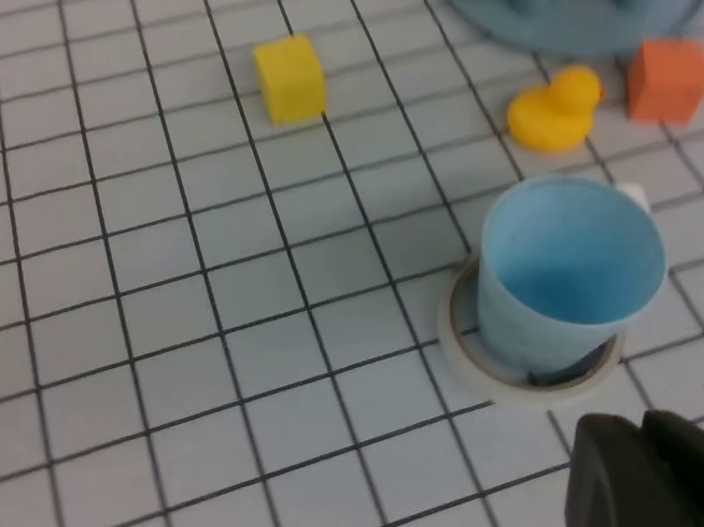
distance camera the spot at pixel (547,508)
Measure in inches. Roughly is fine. Around 14 in.
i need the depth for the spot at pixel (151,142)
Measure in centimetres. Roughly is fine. Maybe 48 cm.
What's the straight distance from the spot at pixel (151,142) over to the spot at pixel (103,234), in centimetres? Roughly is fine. About 7 cm.
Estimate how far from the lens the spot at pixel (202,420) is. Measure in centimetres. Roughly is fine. Looks like 38 cm.
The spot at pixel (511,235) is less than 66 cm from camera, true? Yes
